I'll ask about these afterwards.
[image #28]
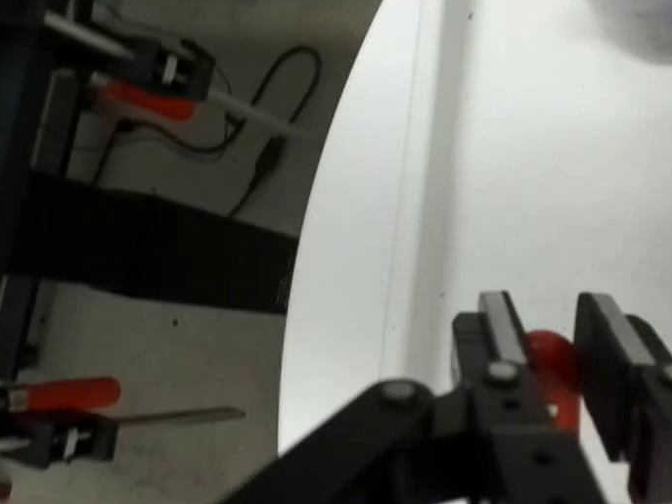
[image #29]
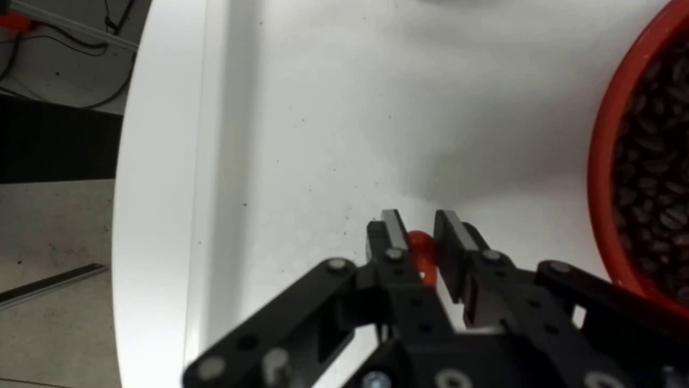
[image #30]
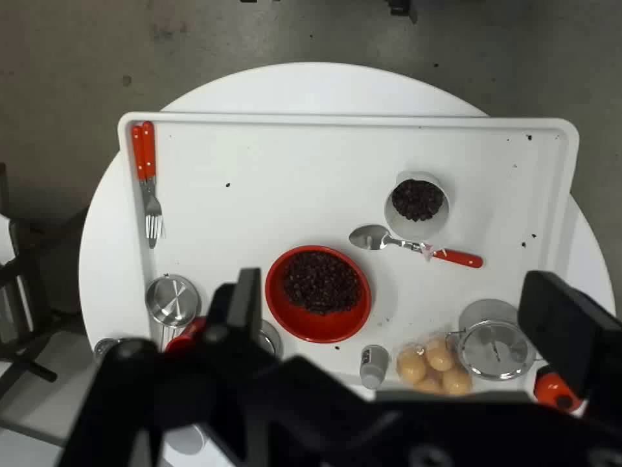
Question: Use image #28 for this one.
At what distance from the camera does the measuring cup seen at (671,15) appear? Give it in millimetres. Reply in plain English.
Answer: About 258 mm.

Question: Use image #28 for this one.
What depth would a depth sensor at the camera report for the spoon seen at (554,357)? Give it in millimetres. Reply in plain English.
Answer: 158 mm from the camera.

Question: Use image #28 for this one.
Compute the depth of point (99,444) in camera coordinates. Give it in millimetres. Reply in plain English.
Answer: 379 mm.

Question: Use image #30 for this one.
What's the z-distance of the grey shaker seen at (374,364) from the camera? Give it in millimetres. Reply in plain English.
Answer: 777 mm or so.

